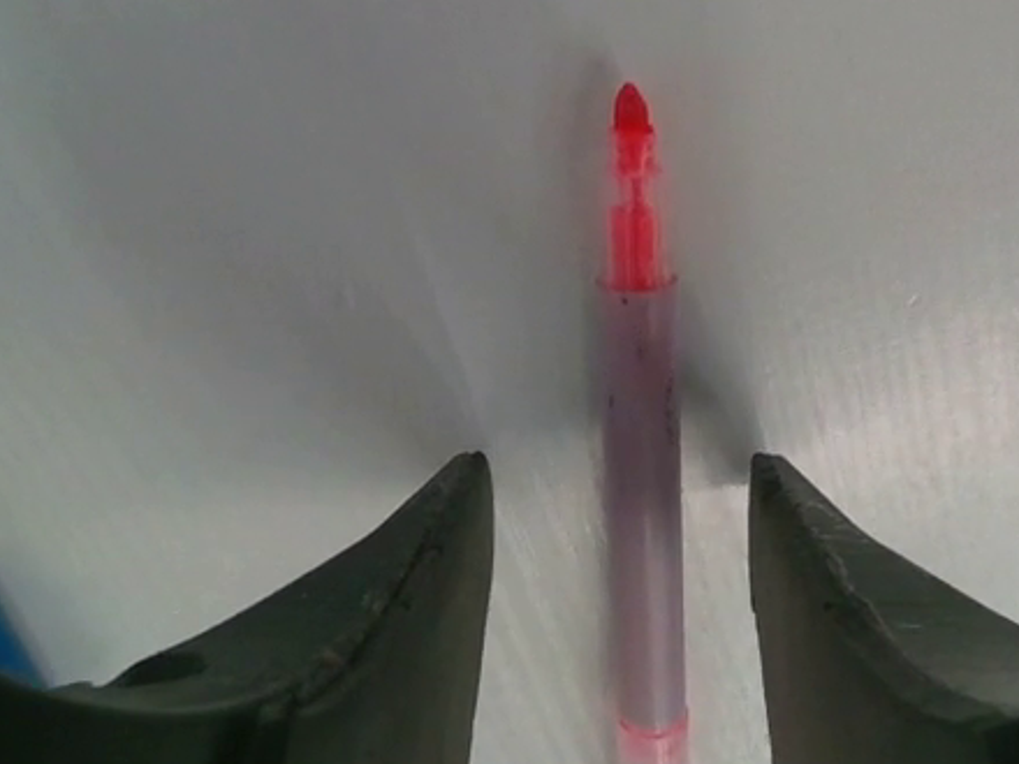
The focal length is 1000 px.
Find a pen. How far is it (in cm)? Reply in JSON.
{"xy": [635, 285], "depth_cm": 13.8}
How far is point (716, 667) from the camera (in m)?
0.170
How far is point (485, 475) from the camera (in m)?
0.143
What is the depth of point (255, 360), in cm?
14.4
